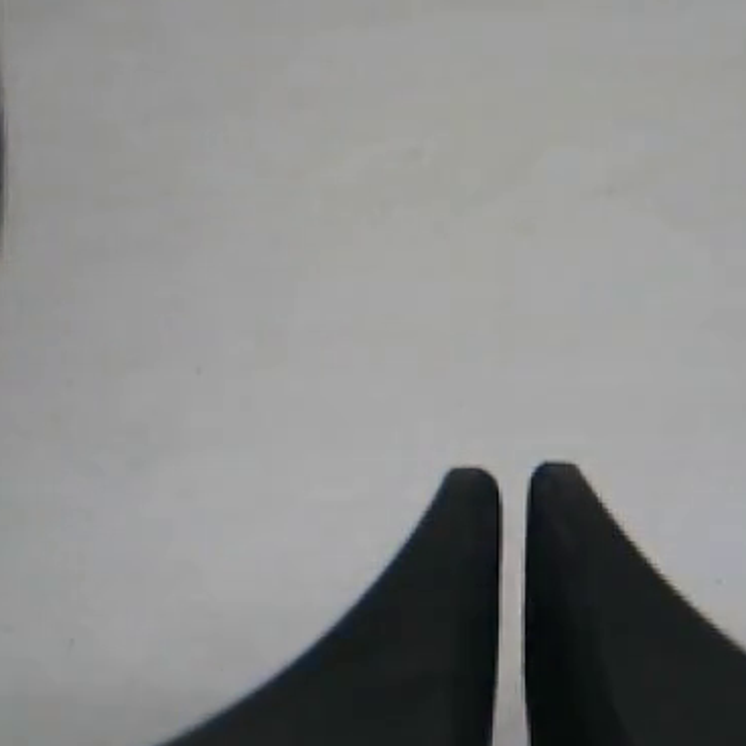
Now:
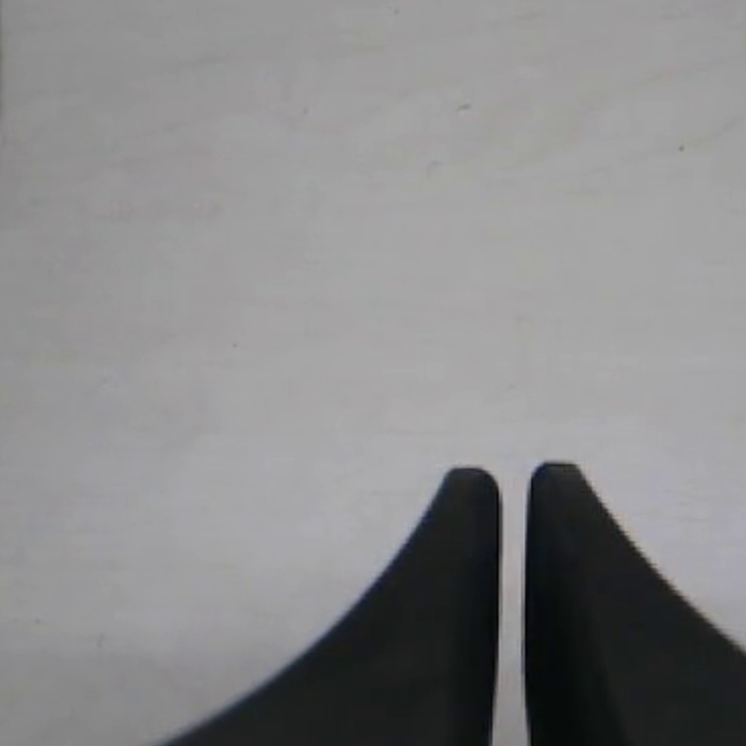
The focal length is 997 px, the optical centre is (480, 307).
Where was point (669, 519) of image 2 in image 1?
hidden
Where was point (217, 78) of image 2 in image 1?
[210, 118]
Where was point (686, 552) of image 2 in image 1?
hidden
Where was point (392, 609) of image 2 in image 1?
on the gripper
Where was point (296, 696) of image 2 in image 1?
on the gripper
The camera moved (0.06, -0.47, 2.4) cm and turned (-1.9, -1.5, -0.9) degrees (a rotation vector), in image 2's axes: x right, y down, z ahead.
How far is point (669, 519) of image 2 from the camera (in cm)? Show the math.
Match in image 1: hidden, so can't triangulate
Depth by eye ≈ 23.1 cm
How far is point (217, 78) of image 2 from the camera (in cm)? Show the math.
Match in image 1: (210, 118)
Lens distortion: small
Corrected for the turn = (210, 118) rotated by (1.9, 1.5, 0.9) degrees = (239, 81)
Parallax in x = 239 − 217 = 22 px
Pixels from centre = 239 − 480 = -241 px
Depth = (focal length × move right − pixels from centre × move ahead) / parallax = (997 × 0.06 − (-241) × 2.4) / 22 = (59.82 − (-578.4)) / 22 = 638.22 / 22 = 29.0 cm
